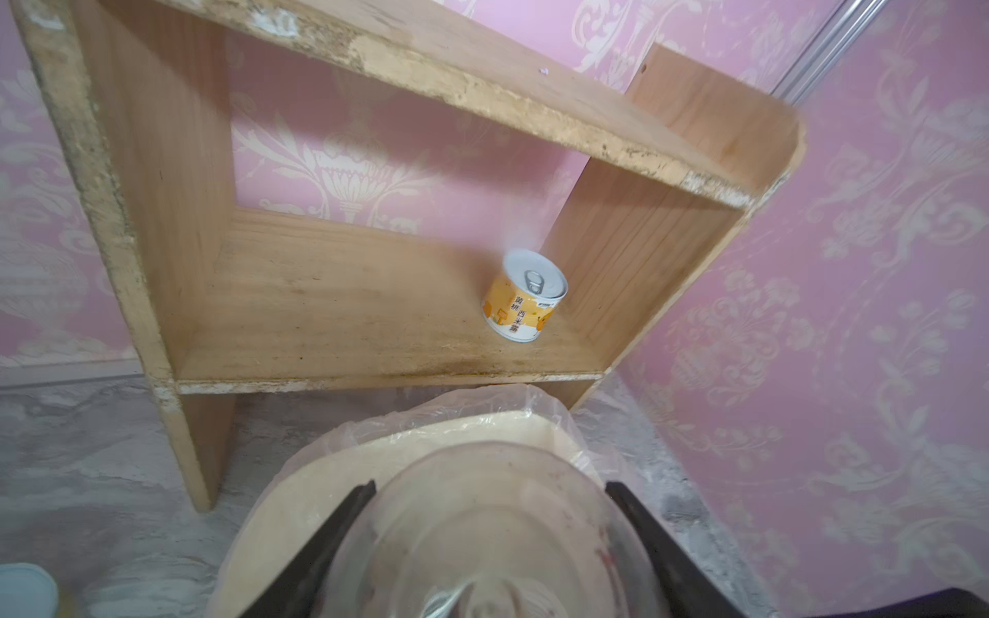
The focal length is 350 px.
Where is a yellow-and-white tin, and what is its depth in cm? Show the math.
Position in the image: (527, 290)
Edges: (501, 334), (545, 257)
Size in pixels = sqrt((545 - 501)**2 + (334 - 257)**2) = 89 px
Actual size ~ 9.2 cm
Distance = focal length * actual size / size in pixels = 350 * 9.2 / 89 = 36.2 cm
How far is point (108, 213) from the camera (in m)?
0.147
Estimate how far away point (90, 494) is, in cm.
32.6
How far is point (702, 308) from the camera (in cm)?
67.6
